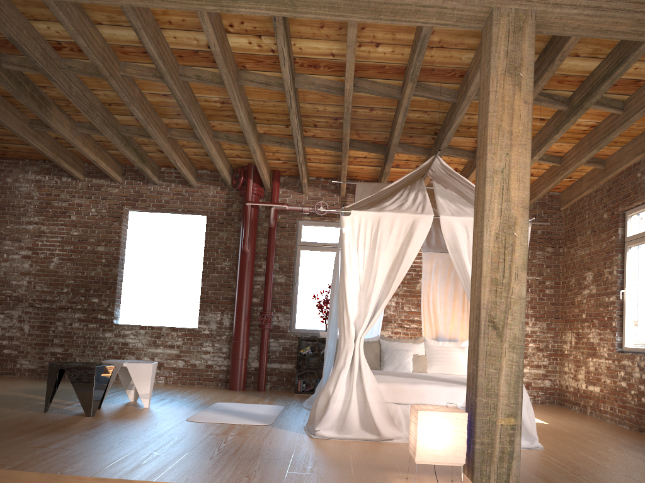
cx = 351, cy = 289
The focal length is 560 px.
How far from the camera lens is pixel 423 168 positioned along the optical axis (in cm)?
548

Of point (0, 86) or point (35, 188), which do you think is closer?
point (0, 86)

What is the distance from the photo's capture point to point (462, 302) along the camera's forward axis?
747 centimetres

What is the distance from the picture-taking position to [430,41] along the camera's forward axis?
4943 mm

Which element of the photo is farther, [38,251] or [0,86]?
[38,251]

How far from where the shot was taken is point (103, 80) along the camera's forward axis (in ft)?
19.6

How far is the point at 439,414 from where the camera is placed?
3422 mm

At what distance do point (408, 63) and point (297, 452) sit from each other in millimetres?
3649

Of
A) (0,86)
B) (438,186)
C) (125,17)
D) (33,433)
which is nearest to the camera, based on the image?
(33,433)

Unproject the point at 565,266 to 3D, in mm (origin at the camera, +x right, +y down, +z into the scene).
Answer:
(3356, -362, 8671)

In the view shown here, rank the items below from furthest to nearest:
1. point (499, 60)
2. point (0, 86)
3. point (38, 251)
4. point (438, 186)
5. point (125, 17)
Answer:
point (38, 251)
point (0, 86)
point (438, 186)
point (125, 17)
point (499, 60)

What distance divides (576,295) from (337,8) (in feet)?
19.7

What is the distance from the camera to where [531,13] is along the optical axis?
362 cm

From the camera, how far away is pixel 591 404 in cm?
753

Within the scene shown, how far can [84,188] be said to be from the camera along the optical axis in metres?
8.69

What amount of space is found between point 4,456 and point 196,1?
3.31 meters

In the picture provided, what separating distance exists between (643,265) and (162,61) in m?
5.73

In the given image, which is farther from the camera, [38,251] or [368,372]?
[38,251]

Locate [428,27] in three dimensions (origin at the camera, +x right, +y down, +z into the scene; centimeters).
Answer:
(60, -204, 431)

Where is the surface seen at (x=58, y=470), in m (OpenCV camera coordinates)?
(-1.79, 1.12, 3.43)

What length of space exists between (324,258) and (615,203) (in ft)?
13.8

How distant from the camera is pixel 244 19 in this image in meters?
4.77

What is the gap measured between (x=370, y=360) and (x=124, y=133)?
4305 mm
